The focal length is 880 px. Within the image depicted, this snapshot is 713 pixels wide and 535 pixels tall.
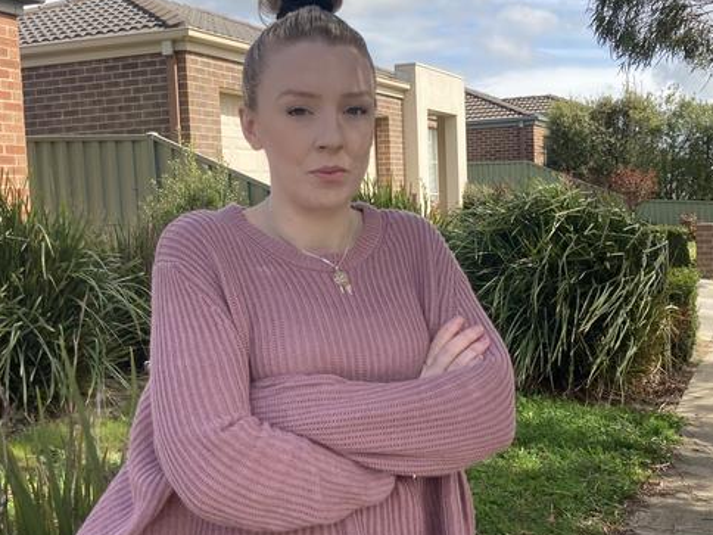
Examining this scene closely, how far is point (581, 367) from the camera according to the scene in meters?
6.91

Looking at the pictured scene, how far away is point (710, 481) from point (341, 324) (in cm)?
400

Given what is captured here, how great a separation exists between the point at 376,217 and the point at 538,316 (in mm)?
5319

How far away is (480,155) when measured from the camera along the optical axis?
2651cm

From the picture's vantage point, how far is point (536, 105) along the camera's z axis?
98.7ft

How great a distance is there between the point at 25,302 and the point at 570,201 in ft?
14.5

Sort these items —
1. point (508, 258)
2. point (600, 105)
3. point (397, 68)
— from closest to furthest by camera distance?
point (508, 258) < point (397, 68) < point (600, 105)

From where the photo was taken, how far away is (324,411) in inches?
59.8

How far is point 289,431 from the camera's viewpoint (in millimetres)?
1522

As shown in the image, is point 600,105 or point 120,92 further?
point 600,105

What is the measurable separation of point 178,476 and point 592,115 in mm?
26222

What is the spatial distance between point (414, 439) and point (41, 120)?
38.5ft

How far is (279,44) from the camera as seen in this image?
170 centimetres

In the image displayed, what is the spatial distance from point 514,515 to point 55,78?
9.75m

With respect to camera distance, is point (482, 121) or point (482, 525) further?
point (482, 121)

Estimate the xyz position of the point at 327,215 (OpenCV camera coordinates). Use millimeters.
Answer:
(-56, -102, 1751)

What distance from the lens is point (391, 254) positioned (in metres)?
1.83

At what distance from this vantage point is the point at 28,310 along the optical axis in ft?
19.0

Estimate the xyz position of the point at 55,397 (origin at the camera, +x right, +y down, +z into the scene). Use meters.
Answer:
(-1.96, 0.85, 5.82)

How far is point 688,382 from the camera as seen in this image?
7344mm

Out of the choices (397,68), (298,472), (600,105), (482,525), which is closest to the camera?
(298,472)

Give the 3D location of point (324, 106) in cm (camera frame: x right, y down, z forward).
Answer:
(-6, -30, 169)

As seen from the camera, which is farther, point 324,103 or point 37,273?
point 37,273
